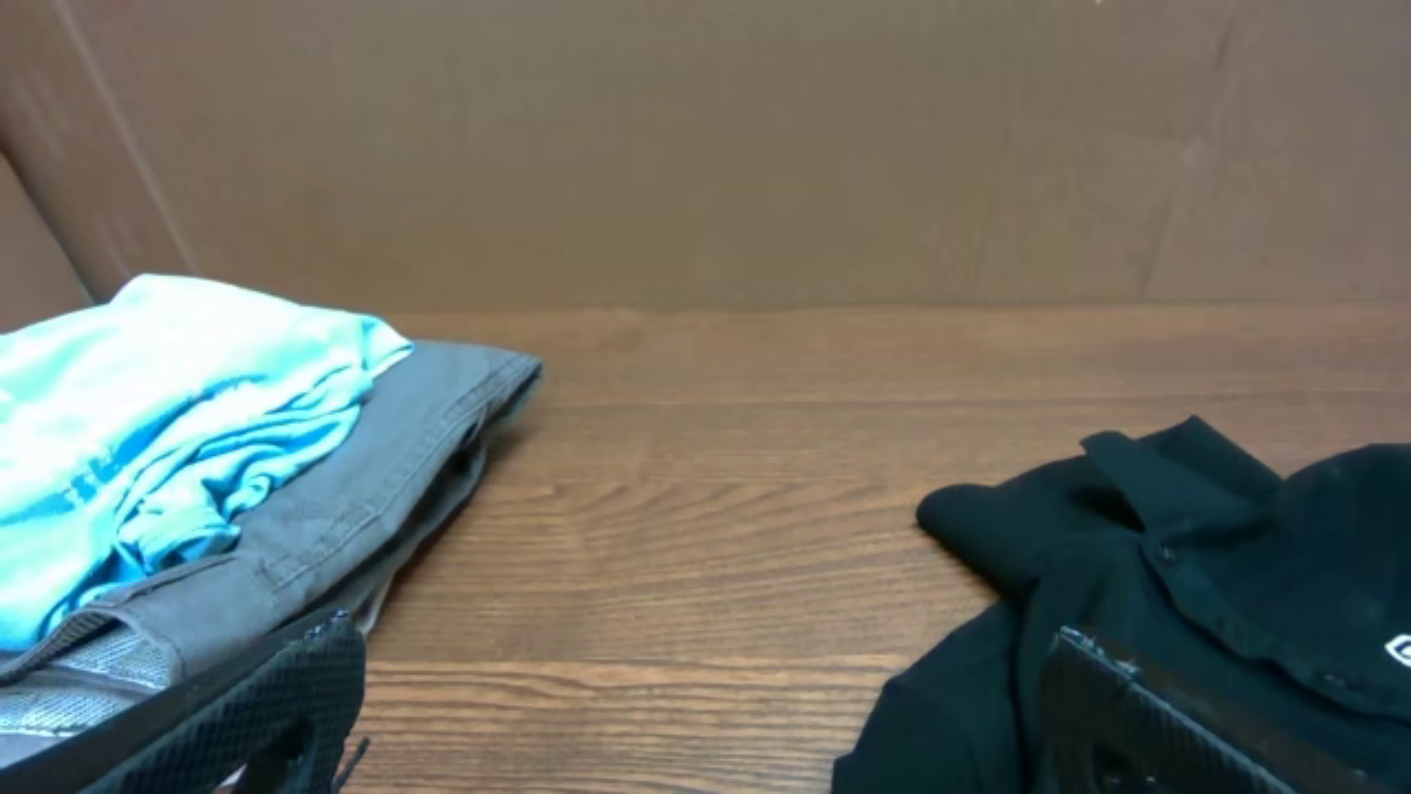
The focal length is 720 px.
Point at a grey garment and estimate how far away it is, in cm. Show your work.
Location: (336, 530)
Opposite edges: (60, 735), (539, 370)
Size in the image = √((539 - 60)² + (735 - 370)²) = 602 px
Physical size ≈ 25.1 cm
Distance from the camera = focal length · physical size / size in the image = 720 · 25.1 / 602 = 30.0 cm
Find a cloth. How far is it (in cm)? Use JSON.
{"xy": [1226, 565], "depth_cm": 31.8}
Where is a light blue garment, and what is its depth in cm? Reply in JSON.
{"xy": [184, 393], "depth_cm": 30.7}
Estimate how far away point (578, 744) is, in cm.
26.7
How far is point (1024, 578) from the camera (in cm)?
30.9
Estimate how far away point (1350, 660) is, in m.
0.28
